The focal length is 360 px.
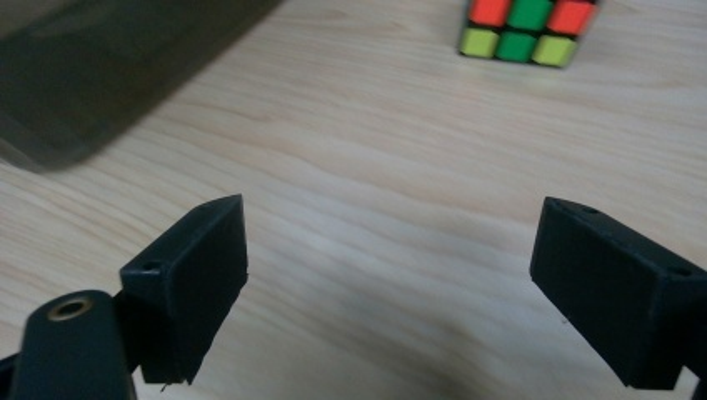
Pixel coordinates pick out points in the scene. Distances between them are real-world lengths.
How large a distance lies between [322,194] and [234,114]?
66mm

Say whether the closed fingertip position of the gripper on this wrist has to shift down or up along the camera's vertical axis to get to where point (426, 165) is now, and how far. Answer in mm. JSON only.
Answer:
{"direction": "up", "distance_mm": 21}

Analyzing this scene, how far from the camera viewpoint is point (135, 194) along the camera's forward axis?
154 millimetres

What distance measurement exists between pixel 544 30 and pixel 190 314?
19.3 cm

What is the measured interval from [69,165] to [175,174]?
0.167 feet

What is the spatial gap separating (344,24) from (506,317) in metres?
0.181

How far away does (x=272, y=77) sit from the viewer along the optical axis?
7.55 inches

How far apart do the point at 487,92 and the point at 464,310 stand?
0.112 m

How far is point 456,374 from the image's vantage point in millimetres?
115

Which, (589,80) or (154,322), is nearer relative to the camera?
(154,322)

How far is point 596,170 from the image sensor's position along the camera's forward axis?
155 millimetres

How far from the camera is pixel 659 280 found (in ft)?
0.198

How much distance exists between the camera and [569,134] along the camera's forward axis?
0.166 metres

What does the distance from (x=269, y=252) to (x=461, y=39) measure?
0.527 feet

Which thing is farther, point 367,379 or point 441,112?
point 441,112

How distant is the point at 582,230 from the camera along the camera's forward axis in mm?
77

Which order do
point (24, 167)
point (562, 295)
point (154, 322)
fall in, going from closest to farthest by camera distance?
point (154, 322) < point (562, 295) < point (24, 167)

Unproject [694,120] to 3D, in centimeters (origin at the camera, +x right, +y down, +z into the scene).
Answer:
(16.0, -3.7, 16.9)

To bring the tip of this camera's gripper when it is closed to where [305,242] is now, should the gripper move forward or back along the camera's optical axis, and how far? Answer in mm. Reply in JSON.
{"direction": "forward", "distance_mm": 28}

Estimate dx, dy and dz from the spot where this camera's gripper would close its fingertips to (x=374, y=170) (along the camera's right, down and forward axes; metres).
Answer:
(0.000, -0.019, 0.046)

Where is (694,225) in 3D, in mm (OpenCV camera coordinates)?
(133, 10, 140)

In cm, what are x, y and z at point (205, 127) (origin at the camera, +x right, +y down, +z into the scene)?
(-7.1, -3.5, 17.4)

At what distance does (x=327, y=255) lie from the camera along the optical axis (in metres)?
0.137

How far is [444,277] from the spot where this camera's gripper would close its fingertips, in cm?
3.8

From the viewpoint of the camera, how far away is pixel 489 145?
164mm

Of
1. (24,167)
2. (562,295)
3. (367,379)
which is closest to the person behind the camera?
(562,295)
